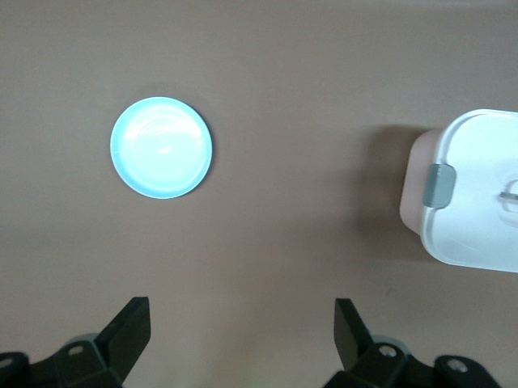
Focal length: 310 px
required lateral move for the box at pixel (474,190) - Right
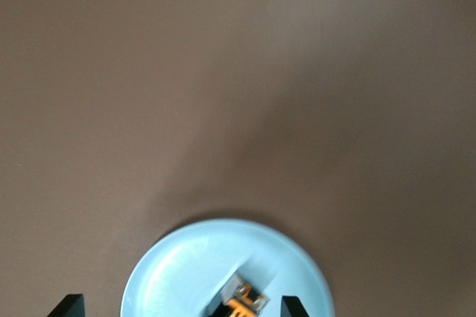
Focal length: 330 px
required lateral move for the switch at pixel (233,316) - Right
